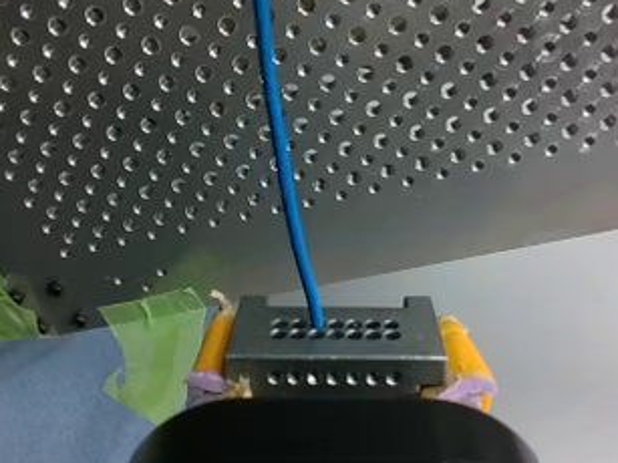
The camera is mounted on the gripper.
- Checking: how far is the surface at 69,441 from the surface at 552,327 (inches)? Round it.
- approx 17 in
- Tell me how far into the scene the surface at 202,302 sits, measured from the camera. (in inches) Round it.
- 16 in from the camera.
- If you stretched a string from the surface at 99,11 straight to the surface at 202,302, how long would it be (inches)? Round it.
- 8 in or so.
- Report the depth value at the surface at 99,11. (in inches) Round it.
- The surface at 99,11 sits about 12 in away.
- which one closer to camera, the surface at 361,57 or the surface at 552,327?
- It looks like the surface at 361,57 is nearer.
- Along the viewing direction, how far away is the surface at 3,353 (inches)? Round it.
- I'd estimate 20 in.
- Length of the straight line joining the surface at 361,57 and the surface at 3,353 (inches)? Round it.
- 16 in or so.
